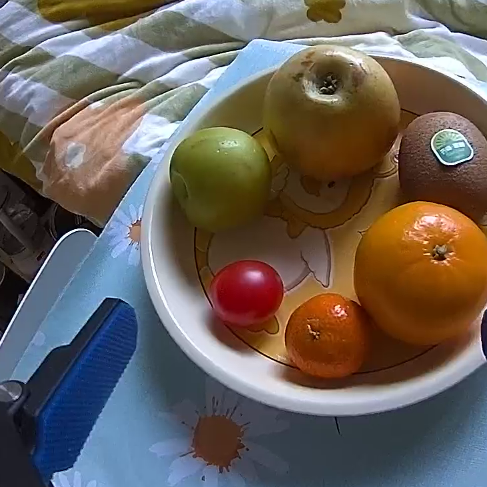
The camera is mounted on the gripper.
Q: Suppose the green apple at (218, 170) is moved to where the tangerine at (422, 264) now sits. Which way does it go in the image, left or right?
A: Right
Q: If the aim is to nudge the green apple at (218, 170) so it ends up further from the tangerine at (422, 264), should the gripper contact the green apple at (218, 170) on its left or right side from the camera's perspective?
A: Right
